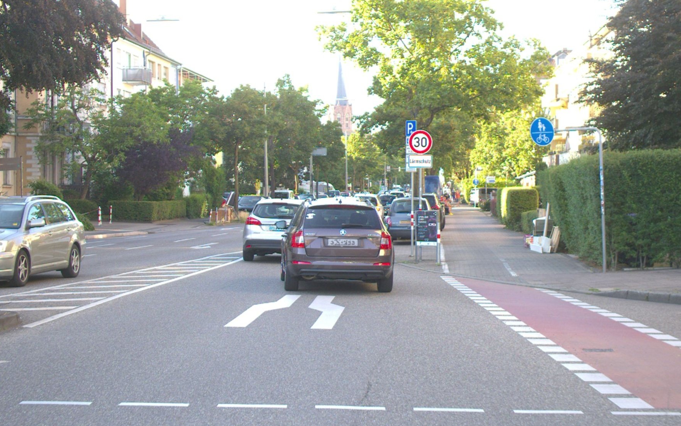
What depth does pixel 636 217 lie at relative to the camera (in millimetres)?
26972

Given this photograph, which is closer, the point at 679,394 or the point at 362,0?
the point at 679,394

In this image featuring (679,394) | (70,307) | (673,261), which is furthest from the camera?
(673,261)

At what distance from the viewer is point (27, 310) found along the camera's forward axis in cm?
1720

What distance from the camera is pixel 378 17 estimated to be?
4718 centimetres

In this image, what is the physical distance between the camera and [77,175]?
225ft

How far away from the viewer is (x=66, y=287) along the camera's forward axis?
2152 cm

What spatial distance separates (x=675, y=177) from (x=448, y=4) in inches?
729

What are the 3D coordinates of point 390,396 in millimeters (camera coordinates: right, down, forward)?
(391, 1418, 10294)

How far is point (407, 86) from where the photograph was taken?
48902 millimetres

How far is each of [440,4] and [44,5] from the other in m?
12.9

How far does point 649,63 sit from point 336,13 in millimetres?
14100

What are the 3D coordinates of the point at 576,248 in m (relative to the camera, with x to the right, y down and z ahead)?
(6.22, 0.92, 34.81)

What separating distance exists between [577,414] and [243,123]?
66773 mm

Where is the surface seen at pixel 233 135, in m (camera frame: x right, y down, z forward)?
(-6.02, -4.35, 74.65)

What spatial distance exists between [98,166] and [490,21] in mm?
30672

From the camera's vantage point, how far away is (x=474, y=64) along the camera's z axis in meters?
48.1

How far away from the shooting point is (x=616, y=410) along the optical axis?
987cm

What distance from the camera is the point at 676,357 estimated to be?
43.5 feet

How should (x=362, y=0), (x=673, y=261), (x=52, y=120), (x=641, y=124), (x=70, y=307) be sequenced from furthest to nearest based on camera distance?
1. (x=52, y=120)
2. (x=362, y=0)
3. (x=641, y=124)
4. (x=673, y=261)
5. (x=70, y=307)

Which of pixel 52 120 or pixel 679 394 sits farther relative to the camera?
pixel 52 120

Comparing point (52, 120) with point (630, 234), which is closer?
point (630, 234)

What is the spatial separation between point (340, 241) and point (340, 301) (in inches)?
36.6
